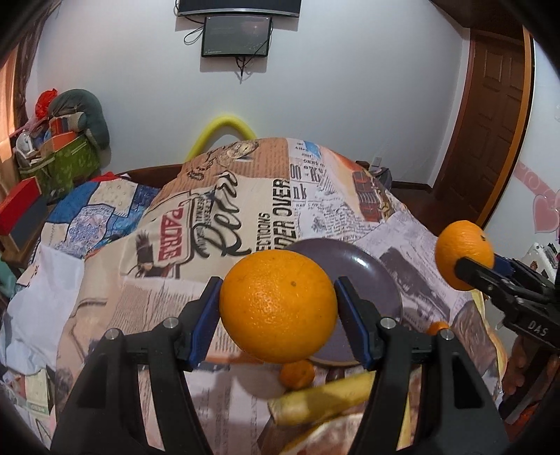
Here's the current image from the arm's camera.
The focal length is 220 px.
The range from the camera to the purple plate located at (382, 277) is 11 inches.
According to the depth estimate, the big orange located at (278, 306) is 3 inches from the camera.
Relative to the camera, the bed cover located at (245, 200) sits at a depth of 18 inches.
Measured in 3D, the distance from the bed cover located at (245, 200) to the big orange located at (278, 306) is 16 inches.
